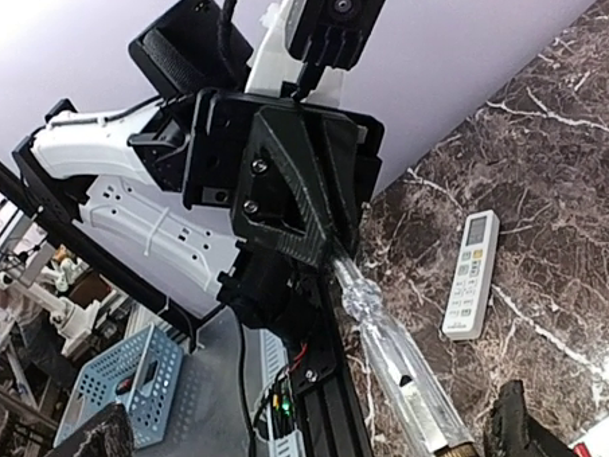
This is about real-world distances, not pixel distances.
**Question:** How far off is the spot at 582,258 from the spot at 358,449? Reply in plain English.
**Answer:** Measured in 3D, the distance from the spot at 358,449 to the spot at 582,258 is 28.5 centimetres.

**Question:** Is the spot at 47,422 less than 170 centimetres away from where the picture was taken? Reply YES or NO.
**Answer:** NO

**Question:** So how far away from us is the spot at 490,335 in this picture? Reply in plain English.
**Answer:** The picture puts the spot at 490,335 at a depth of 40.6 centimetres.

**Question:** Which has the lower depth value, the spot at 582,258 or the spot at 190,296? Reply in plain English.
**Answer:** Comparing how far the spot at 582,258 and the spot at 190,296 are from the camera, the nearer is the spot at 582,258.

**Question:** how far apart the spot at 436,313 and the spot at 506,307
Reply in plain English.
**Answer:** The real-world distance between the spot at 436,313 and the spot at 506,307 is approximately 8.3 centimetres.

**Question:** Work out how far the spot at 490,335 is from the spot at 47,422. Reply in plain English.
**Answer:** A straight line from the spot at 490,335 to the spot at 47,422 would be 318.7 centimetres long.

